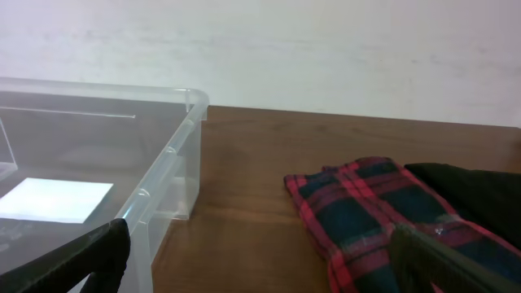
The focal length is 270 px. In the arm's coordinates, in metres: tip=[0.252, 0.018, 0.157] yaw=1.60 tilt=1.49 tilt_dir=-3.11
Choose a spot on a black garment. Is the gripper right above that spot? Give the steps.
Black garment: at (482, 192)
Where the gripper would land: below the image
Offset right in the image ≈ 0.270 m
Offset up in the image ≈ 0.184 m
Image right, in the arm's axes = (cos(yaw), sin(yaw)) = (cos(1.60), sin(1.60)) = (-0.029, 1.000)
Image up, in the arm's axes = (-sin(yaw), cos(yaw)) = (-1.000, -0.029)
Move = offset right × image right + offset up × image up = 0.270 × (-0.029, 1.000) + 0.184 × (-1.000, -0.029) = (-0.192, 0.265) m
New position = tip + move = (0.252, 0.018) + (-0.192, 0.265) = (0.060, 0.283) m
Length of the move = √((-0.192)² + 0.265²) = 0.327 m
Lined up (within 0.02 m)? 0.327 ≥ 0.02, so no
